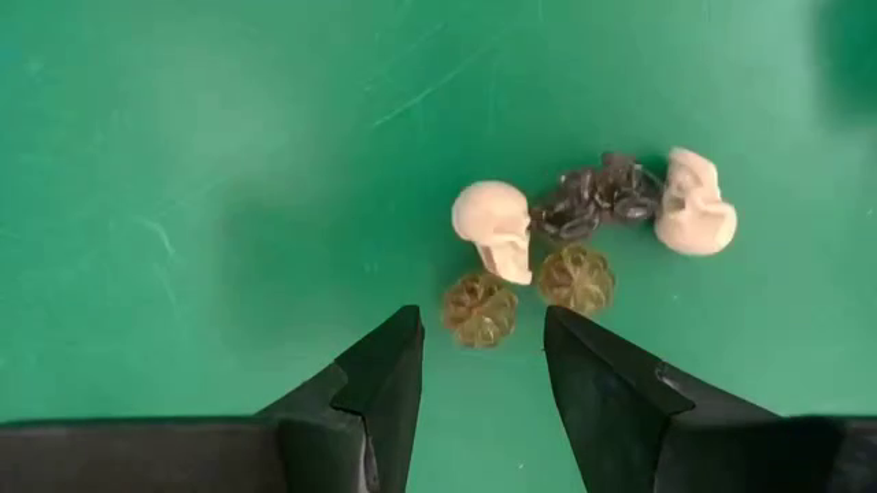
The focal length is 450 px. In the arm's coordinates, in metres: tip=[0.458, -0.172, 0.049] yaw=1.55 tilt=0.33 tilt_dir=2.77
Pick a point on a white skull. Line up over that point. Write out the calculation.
White skull: at (491, 212)
Spot straight below the gripper: (475, 320)
Error right in the picture ≈ 0.003 m
Error up in the picture ≈ 0.028 m
Picture right, in the arm's axes = (cos(yaw), sin(yaw)) = (cos(1.55), sin(1.55)) = (0.021, 1.000)
Picture up, in the arm's axes = (-sin(yaw), cos(yaw)) = (-1.000, 0.021)
Move = error right * picture right + error up * picture up = 0.003 * (0.021, 1.000) + 0.028 * (-1.000, 0.021) = (-0.028, 0.004) m
Goal = tip + move = (0.458, -0.172) + (-0.028, 0.004) = (0.430, -0.168) m
Length of the move = sqrt((-0.028)^2 + 0.004^2) = 0.028 m
Already lined up (within 0.02 m)? 0.028 >= 0.02, so no
